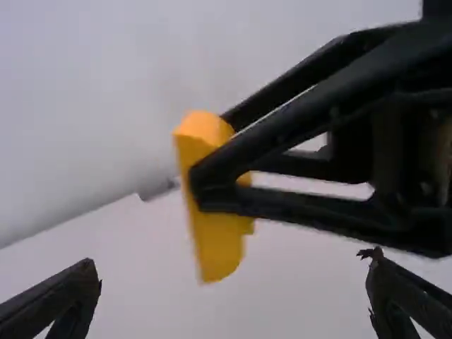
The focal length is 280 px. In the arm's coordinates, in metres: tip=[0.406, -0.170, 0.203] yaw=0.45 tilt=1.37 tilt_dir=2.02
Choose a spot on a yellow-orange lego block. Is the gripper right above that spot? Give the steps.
Yellow-orange lego block: pixel (214, 247)
Going straight down, the gripper lands: below the image
Error right in the image ≈ -0.007 m
Error up in the image ≈ 0.008 m
Image right, in the arm's axes = (cos(yaw), sin(yaw)) = (cos(0.45), sin(0.45)) = (0.900, 0.435)
Image up, in the arm's axes = (-sin(yaw), cos(yaw)) = (-0.435, 0.900)
Move = error right × image right + error up × image up = -0.007 × (0.900, 0.435) + 0.008 × (-0.435, 0.900) = (-0.010, 0.004) m
Goal = tip + move = (0.406, -0.170) + (-0.010, 0.004) = (0.396, -0.166) m
Distance to move = √((-0.010)² + 0.004²) = 0.011 m
Lined up (within 0.02 m)? 0.011 < 0.02, so yes
